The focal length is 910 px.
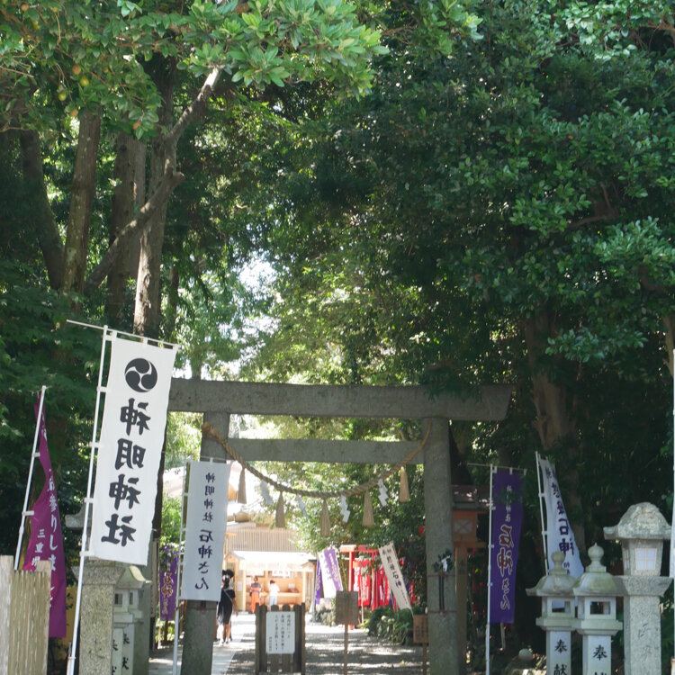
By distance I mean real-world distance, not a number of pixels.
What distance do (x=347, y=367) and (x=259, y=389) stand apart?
12.6 ft

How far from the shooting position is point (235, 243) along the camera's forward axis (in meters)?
15.5

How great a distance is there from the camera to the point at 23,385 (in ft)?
27.4

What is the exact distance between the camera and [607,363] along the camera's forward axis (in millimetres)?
9578

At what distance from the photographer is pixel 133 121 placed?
7633 millimetres

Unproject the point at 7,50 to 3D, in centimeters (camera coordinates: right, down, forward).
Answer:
(-236, -205, 650)

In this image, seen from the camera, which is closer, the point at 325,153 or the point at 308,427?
the point at 325,153

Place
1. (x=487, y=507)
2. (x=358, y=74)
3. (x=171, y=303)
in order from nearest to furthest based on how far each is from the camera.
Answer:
1. (x=358, y=74)
2. (x=487, y=507)
3. (x=171, y=303)

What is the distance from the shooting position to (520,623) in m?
14.3

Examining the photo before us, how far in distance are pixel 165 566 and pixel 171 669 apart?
636 centimetres

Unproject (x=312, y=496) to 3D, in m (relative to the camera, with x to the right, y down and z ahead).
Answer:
(-0.34, 2.20, 12.57)

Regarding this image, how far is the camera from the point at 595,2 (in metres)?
8.94

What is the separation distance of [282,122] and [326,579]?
1483cm

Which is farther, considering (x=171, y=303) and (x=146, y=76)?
(x=171, y=303)

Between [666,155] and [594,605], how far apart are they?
4058 mm

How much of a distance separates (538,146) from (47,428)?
5.84 meters

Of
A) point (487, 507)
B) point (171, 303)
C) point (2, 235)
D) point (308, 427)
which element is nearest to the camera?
point (2, 235)

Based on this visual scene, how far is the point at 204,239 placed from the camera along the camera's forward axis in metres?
14.8

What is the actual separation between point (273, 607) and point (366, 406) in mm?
3402

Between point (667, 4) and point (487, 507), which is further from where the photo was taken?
point (487, 507)

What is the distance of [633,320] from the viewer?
28.1 ft

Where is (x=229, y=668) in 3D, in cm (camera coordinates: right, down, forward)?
(-173, 531, 1459)

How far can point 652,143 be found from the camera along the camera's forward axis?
8078mm
